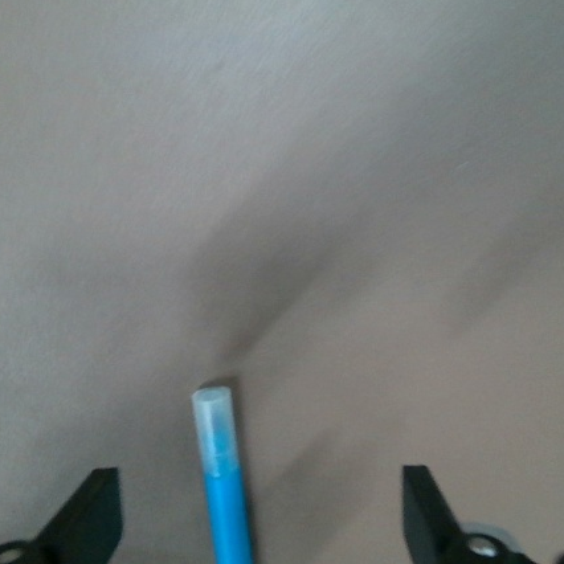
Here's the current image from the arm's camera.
how much to nudge the hand left or right for the blue marker at x=211, y=403
0.023 m to the left.
Along the tool's pointing axis, how far past the tip is the blue marker at x=211, y=403?
0.044 m.
What vertical offset, in the gripper frame, lies between the blue marker at x=211, y=403 and the gripper's approach axis?
0.010 m up.
